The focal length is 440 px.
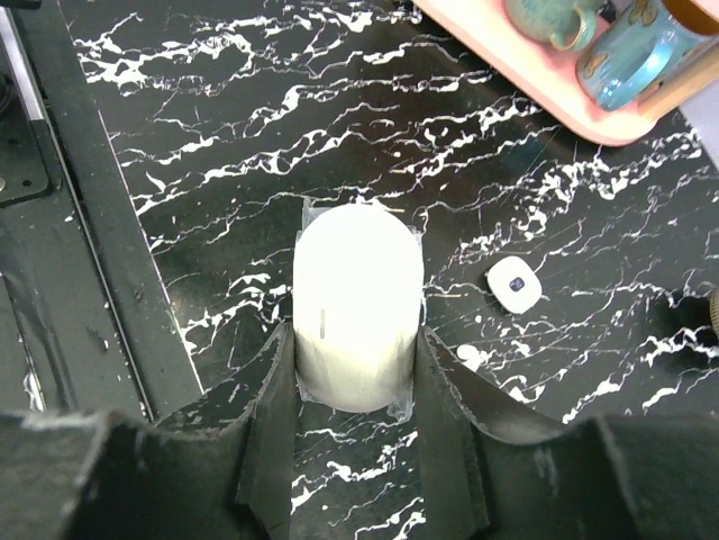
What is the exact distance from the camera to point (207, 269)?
0.378 meters

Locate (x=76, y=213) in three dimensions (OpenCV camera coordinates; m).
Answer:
(-0.240, -0.051, 0.364)

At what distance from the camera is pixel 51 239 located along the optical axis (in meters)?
0.350

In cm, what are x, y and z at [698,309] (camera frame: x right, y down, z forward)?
(39.2, 4.1, 51.0)

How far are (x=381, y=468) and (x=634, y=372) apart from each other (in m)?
0.293

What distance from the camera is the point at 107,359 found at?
1.106 ft

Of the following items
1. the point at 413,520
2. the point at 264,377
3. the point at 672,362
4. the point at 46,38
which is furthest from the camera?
the point at 672,362

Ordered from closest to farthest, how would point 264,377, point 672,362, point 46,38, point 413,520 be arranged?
point 264,377 < point 413,520 < point 46,38 < point 672,362

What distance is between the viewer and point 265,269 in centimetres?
39.1

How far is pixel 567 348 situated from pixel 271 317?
0.300 meters

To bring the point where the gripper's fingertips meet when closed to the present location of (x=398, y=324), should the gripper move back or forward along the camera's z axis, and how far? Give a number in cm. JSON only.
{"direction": "back", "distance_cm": 2.1}

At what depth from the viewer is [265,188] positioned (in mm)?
413

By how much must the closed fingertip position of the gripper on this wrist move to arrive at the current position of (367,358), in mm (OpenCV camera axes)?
(3, 5, -21)

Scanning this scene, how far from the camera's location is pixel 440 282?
432 mm

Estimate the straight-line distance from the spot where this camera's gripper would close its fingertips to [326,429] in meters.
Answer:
0.244

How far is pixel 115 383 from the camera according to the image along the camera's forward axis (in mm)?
334

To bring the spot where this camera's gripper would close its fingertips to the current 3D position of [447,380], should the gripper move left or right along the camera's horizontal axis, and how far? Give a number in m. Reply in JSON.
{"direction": "right", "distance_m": 0.019}

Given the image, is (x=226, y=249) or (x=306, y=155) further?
(x=306, y=155)

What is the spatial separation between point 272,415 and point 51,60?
468mm

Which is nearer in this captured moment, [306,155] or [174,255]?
[174,255]

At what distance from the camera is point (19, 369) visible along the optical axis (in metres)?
0.318

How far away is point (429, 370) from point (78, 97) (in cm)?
44.1

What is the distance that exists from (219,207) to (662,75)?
484 mm

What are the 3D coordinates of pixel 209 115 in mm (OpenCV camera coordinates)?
(-148, -153, 419)

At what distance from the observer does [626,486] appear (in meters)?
0.031

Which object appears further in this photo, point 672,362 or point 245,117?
point 672,362

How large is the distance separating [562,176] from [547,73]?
0.123 meters
